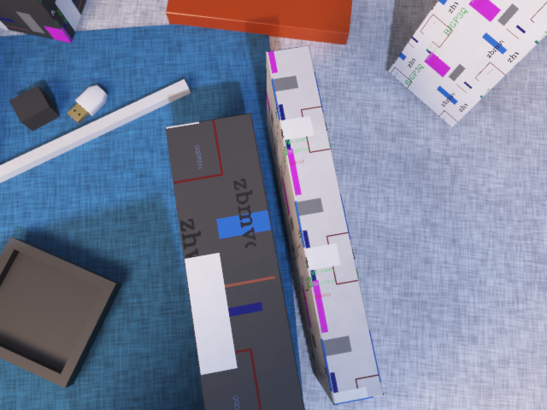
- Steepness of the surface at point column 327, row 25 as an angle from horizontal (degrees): 0°
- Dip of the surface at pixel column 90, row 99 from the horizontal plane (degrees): 1°
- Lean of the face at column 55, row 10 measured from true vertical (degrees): 0°
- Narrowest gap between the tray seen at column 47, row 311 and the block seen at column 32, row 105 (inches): 4 in
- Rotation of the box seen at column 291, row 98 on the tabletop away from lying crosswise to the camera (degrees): 80°
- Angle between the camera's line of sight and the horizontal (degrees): 78°
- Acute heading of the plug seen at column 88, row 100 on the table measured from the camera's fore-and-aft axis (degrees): 38°
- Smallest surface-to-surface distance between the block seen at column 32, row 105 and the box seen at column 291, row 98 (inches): 7 in
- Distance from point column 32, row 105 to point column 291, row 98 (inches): 9 in
